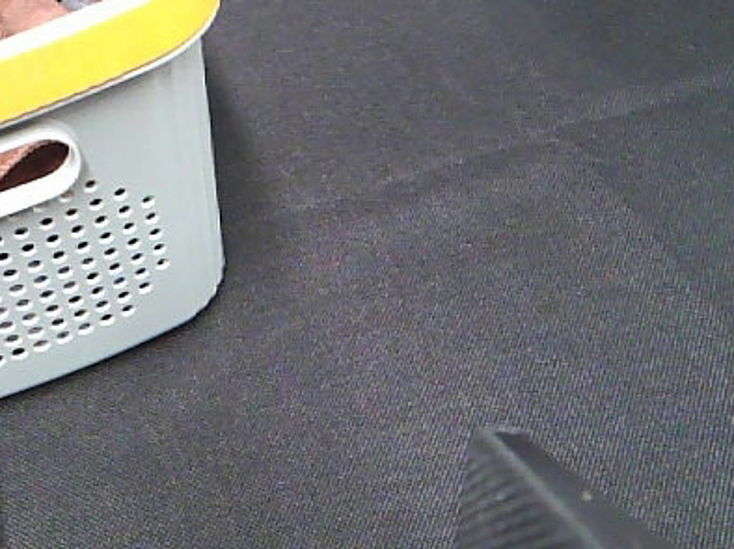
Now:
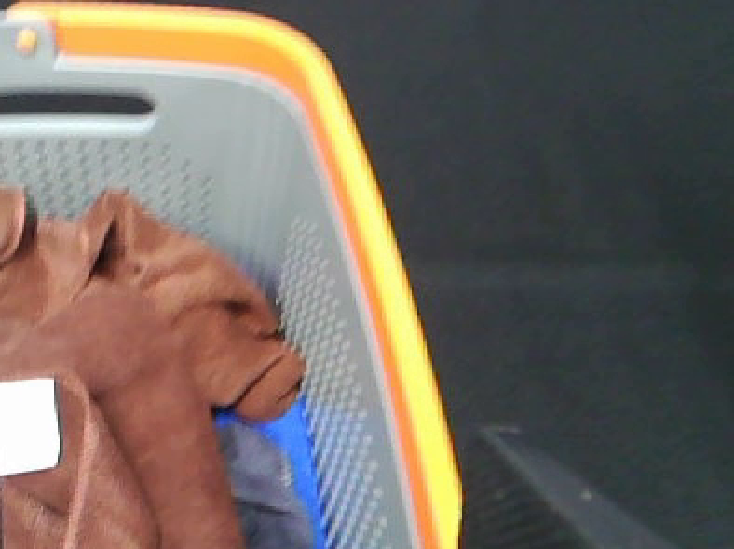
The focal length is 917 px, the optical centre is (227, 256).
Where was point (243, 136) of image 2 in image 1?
out of view
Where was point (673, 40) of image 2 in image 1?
out of view
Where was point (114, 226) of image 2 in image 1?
out of view
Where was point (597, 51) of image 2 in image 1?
out of view
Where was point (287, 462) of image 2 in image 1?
hidden
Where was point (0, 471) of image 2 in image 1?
out of view
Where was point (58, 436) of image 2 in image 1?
out of view
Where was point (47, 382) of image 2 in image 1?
out of view
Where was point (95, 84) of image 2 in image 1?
out of view
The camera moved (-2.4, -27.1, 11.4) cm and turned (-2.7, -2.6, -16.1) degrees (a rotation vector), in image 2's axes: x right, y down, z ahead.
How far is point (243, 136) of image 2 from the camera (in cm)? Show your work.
Match in image 1: out of view, so can't triangulate
Estimated depth ~ 44.8 cm
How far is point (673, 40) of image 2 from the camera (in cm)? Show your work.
Match in image 1: out of view, so can't triangulate
Estimated depth ~ 71.5 cm
